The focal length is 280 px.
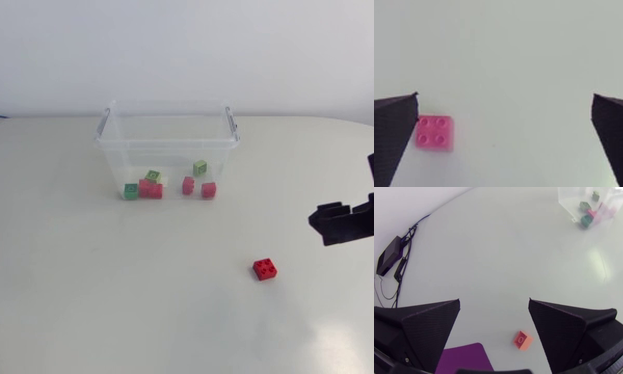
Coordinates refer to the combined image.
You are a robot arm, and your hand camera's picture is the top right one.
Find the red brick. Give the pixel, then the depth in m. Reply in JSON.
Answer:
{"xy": [434, 132], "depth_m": 0.254}

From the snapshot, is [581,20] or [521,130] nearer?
[521,130]

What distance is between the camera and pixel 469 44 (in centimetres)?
30.6

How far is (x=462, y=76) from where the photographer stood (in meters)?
0.294

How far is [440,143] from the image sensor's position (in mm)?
249

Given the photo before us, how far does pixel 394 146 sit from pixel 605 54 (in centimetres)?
26.2

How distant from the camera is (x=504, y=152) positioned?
0.266 metres

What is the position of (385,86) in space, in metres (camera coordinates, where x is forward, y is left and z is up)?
(0.292, 0.122, 0.003)

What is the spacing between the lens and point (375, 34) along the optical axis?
1.034 feet

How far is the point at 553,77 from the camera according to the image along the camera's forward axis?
28.9 centimetres

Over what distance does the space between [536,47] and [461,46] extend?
0.081 metres

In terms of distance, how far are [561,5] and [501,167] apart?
197 mm

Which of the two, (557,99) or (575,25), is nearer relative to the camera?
(557,99)

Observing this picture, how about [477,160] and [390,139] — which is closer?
[390,139]

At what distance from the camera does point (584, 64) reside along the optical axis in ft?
0.962

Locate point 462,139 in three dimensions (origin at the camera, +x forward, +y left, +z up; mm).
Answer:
(272, 34, -45)

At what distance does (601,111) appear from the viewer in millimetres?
98

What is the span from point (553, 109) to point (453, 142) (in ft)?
0.337
